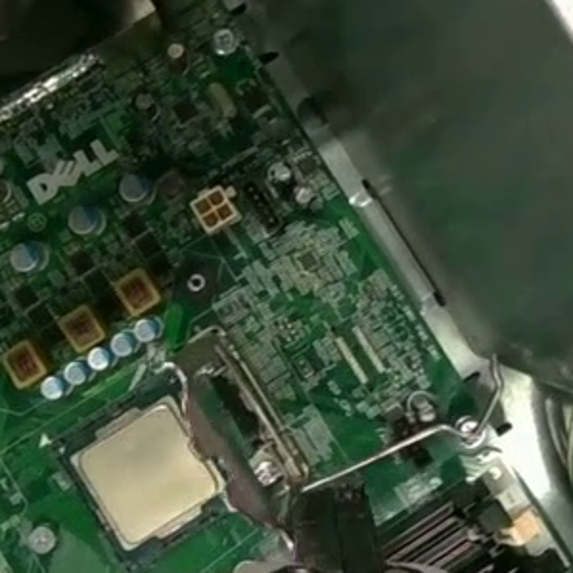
Suppose the cpu and the thin metal socket lever switched positions. On which side of the cpu would the thin metal socket lever then be, right or left?
Left

If the cpu were nudged slightly to the left in the image, would the gap between it and the thin metal socket lever in the photo shrink?
No

